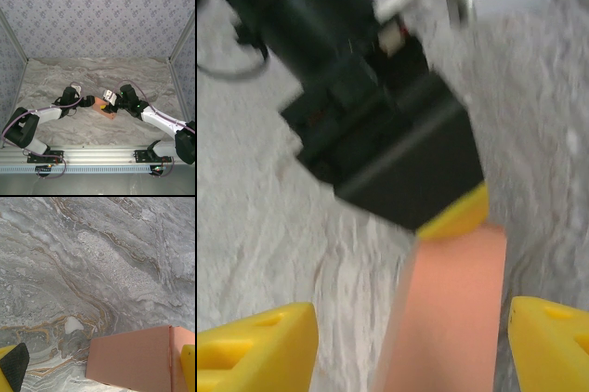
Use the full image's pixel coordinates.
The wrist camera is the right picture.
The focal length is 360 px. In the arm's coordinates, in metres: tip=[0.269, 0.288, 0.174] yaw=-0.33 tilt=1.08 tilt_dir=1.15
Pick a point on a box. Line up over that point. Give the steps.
Box: at (450, 319)
Spot straight below the gripper: (387, 360)
Gap right in the picture ≈ 0.026 m
Gap up in the picture ≈ 0.016 m
Picture right, in the arm's axes = (cos(yaw), sin(yaw)) = (cos(-0.33), sin(-0.33)) = (0.946, -0.324)
Picture up, in the arm's axes = (-sin(yaw), cos(yaw)) = (0.324, 0.946)
Move = gap right * picture right + gap up * picture up = 0.026 * (0.946, -0.324) + 0.016 * (0.324, 0.946) = (0.030, 0.007) m
Target = tip + move = (0.269, 0.288) + (0.030, 0.007) = (0.299, 0.295) m
Distance to move = sqrt(0.030^2 + 0.007^2) = 0.031 m
Lined up already (within 0.02 m)? 0.031 >= 0.02, so no
